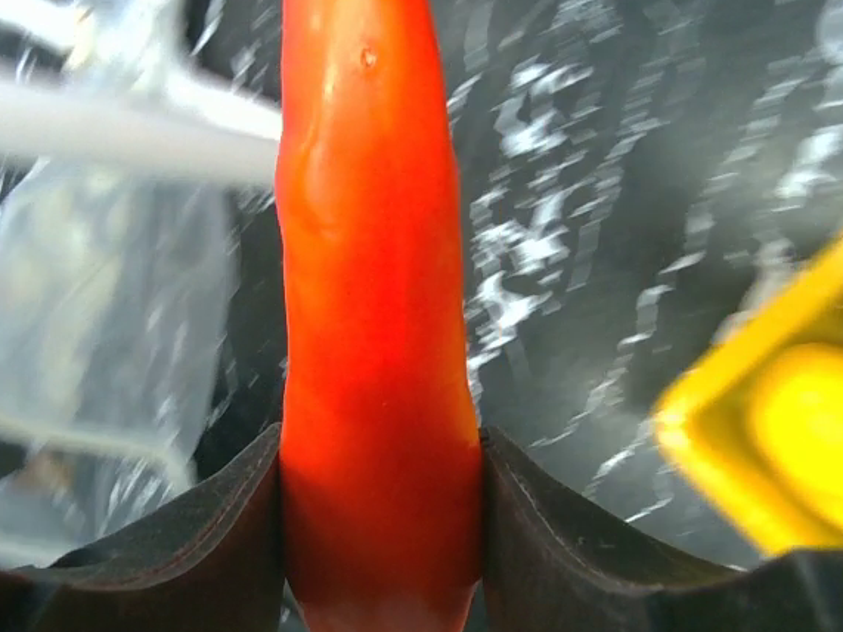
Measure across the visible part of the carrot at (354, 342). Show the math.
Real size ≈ 2.9 cm
Opposite edges: (288, 344), (463, 341)
Size in the image = √((463 - 288)² + (344 - 341)²) = 175 px
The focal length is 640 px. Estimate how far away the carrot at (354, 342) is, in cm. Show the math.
Distance from the camera = focal length · real size / size in the image = 640 · 2.9 / 175 = 10.6 cm
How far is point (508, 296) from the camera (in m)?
0.325
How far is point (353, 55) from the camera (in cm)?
8.9
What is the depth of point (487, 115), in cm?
31.7
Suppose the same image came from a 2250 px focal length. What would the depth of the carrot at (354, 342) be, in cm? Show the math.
Distance from the camera = focal length · real size / size in the image = 2250 · 2.9 / 175 = 37.3 cm
